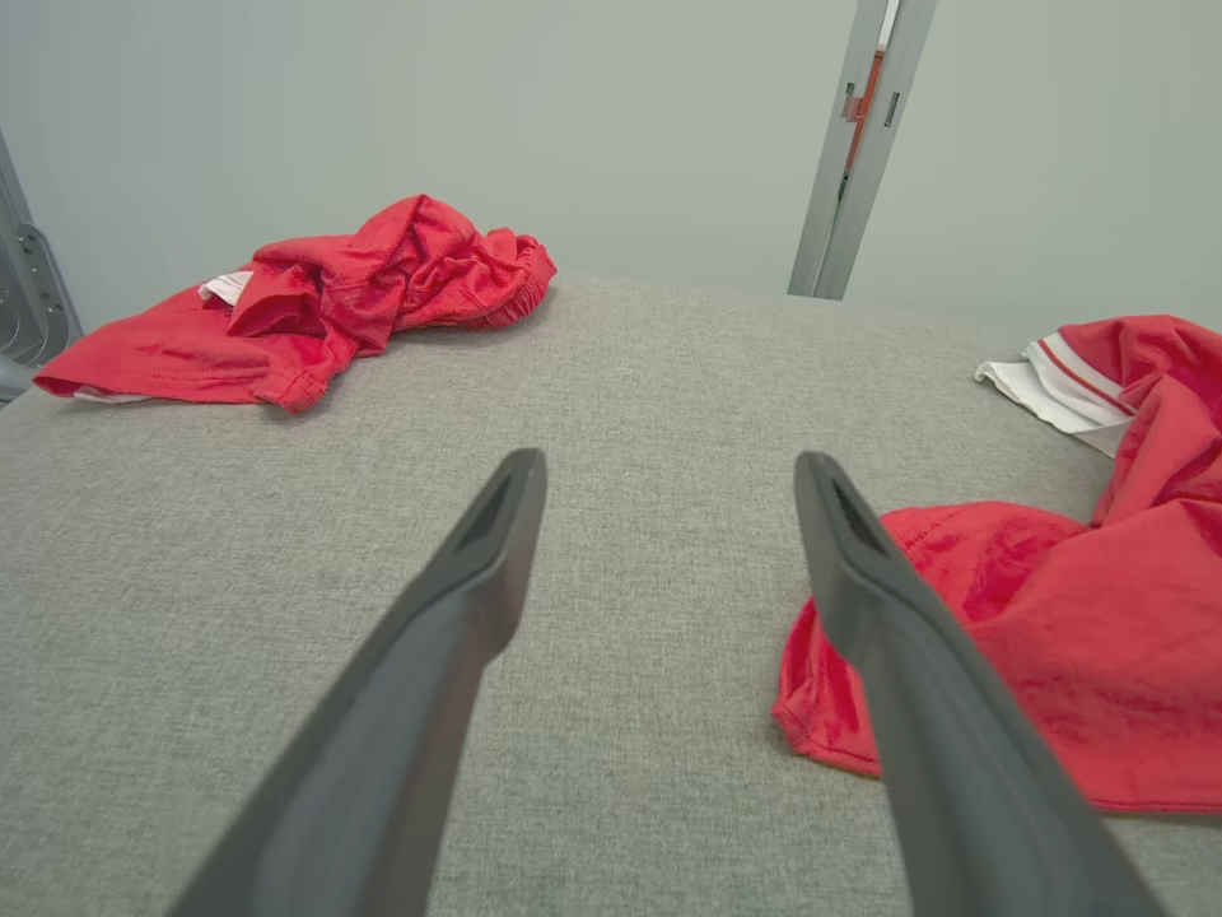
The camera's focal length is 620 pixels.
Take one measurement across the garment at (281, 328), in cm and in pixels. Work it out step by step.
Actual span ≈ 22.4 cm
Edges: (110, 400), (511, 233)
Span in the image = sqrt((511 - 110)^2 + (400 - 233)^2) = 434 px
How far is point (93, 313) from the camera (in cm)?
81.6
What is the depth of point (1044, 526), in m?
0.252
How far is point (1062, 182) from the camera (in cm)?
73.0
